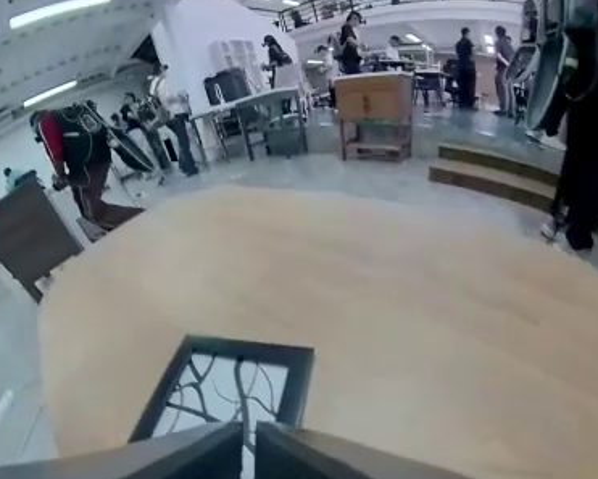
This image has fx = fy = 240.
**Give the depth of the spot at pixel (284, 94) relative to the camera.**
About 245.0 cm.

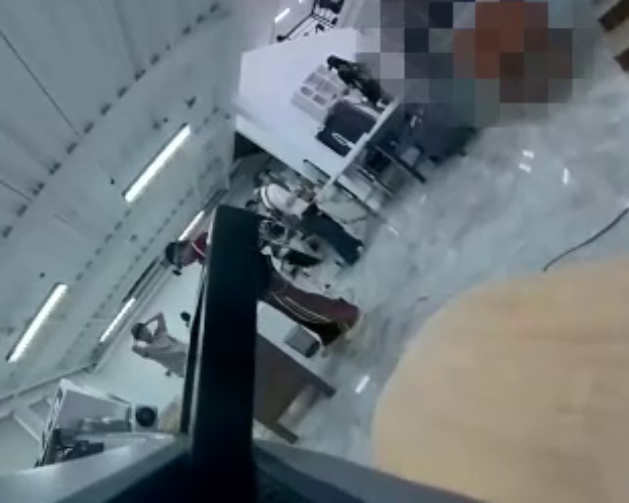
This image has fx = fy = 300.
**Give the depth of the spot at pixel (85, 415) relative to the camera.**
About 16.6 cm.

